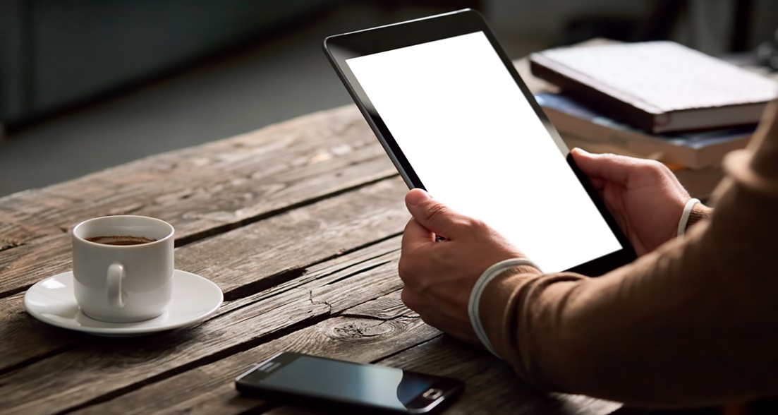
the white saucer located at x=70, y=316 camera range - 823 millimeters
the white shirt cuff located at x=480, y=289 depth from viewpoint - 785 millimeters
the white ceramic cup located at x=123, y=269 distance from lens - 800 millimeters
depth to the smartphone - 753 millimeters
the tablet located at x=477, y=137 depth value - 917 millimeters
